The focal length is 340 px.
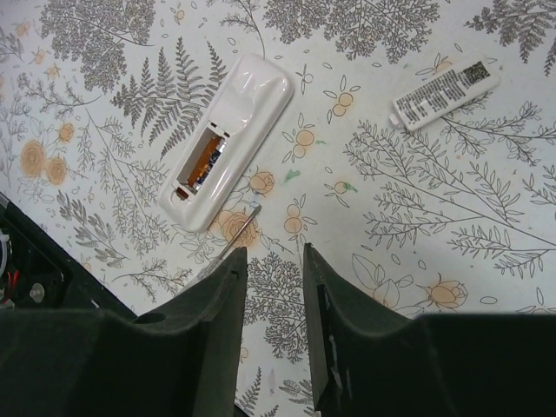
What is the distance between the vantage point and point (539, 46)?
0.184 m

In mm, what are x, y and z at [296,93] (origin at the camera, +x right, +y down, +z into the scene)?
(13, -83, 239)

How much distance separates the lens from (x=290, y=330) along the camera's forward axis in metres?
0.237

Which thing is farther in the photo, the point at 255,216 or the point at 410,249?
the point at 255,216

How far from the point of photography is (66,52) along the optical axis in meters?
0.333

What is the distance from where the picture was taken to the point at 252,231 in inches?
9.85

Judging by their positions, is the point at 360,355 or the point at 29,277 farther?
the point at 29,277

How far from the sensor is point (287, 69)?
0.242m

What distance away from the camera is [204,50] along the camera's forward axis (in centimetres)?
26.9

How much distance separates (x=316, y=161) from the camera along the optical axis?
23.2 cm

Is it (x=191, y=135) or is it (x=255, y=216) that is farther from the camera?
(x=191, y=135)

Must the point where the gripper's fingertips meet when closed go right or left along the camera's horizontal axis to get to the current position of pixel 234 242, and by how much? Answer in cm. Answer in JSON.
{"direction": "left", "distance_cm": 3.1}

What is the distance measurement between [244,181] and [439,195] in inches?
5.19

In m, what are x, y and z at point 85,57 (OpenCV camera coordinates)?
(-0.184, -0.148, 0.323)

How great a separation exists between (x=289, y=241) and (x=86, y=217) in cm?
20.4

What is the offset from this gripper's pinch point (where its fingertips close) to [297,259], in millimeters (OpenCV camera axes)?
(15, 13, 87)

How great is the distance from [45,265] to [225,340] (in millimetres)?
323

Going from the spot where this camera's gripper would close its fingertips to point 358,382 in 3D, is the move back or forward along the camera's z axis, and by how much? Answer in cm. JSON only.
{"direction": "back", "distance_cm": 9.2}

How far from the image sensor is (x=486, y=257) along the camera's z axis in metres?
0.193

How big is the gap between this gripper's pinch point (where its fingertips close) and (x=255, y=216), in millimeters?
103

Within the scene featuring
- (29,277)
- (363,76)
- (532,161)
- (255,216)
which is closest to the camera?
(532,161)

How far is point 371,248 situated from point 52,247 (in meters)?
0.310

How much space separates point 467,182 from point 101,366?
0.685 ft

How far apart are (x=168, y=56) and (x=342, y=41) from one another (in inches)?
5.82

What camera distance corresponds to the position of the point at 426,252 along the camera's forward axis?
0.671 ft

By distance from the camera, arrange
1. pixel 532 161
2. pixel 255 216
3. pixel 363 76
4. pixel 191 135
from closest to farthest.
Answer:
pixel 532 161 → pixel 363 76 → pixel 255 216 → pixel 191 135

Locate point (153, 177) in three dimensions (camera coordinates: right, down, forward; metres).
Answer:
(-0.105, -0.029, 0.287)
